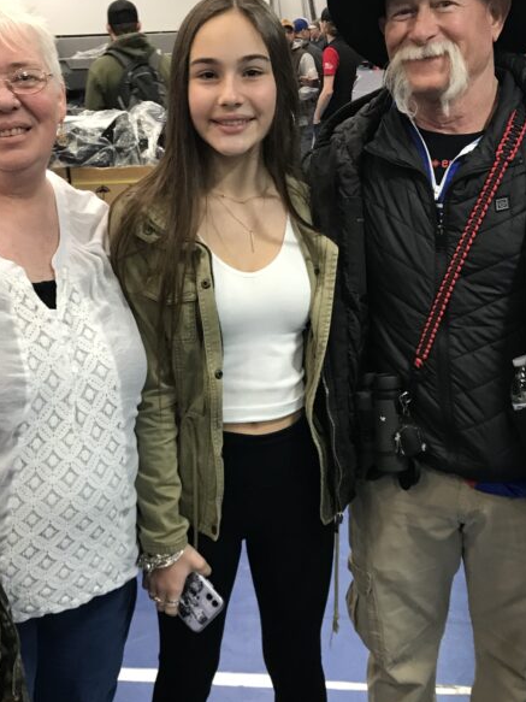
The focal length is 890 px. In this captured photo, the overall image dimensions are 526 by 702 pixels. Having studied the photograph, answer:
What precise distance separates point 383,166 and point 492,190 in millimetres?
204

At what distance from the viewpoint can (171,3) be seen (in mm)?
19152

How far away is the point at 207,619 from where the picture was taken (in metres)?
1.62

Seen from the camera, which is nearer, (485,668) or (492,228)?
(492,228)

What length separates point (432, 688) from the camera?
1.94 m

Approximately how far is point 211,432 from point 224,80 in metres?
0.61

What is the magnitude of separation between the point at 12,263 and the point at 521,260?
0.88m

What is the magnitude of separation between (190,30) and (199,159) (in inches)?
8.5

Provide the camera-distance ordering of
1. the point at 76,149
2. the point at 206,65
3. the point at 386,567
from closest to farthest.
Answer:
the point at 206,65
the point at 386,567
the point at 76,149

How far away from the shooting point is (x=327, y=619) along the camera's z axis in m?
3.05

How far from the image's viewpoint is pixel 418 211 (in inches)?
64.8

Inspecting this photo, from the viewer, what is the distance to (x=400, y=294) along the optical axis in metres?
1.66

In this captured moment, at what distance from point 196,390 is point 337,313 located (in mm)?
301

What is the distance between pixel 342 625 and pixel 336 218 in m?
1.74

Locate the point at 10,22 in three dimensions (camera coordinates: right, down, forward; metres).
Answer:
(-0.38, -0.49, 1.34)

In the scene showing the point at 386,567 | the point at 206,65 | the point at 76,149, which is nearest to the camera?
the point at 206,65

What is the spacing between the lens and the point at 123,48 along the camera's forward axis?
18.0 ft

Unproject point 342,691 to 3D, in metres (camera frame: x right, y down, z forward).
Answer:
(0.23, 1.01, 2.62)

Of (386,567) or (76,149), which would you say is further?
(76,149)

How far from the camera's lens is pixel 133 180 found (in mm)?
4938

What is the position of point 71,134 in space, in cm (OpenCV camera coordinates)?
(-109, -122, 504)

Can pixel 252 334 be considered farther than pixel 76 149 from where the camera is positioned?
No

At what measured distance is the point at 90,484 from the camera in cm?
143
